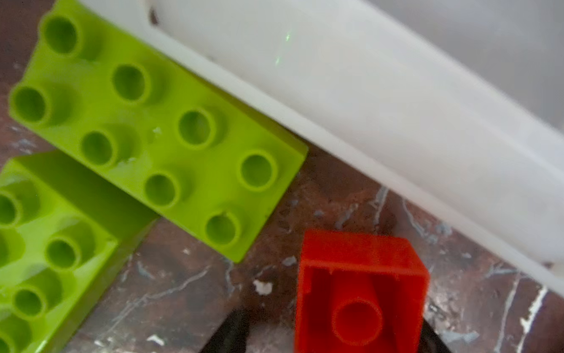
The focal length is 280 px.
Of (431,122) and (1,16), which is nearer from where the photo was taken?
(431,122)

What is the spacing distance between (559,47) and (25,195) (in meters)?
0.142

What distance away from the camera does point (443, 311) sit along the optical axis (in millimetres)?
91

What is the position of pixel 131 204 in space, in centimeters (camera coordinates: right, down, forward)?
(-4.3, 0.8, 9.2)

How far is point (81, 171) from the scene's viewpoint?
8.9cm

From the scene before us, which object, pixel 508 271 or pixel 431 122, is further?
pixel 508 271

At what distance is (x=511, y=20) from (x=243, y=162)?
80 millimetres

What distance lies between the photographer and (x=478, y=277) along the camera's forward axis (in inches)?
3.41

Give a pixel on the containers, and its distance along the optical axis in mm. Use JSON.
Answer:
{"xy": [358, 89], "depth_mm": 43}

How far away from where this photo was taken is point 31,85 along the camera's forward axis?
6.9 cm

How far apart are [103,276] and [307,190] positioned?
0.206 ft

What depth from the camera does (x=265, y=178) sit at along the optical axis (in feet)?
0.226

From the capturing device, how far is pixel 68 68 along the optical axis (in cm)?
7.1

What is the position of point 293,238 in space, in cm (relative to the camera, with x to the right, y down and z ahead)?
(0.4, 1.9, 9.3)

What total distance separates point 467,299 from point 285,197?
69mm

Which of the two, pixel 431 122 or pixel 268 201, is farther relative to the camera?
pixel 268 201

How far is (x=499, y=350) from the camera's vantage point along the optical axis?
9.1 centimetres

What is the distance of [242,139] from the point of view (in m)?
0.068
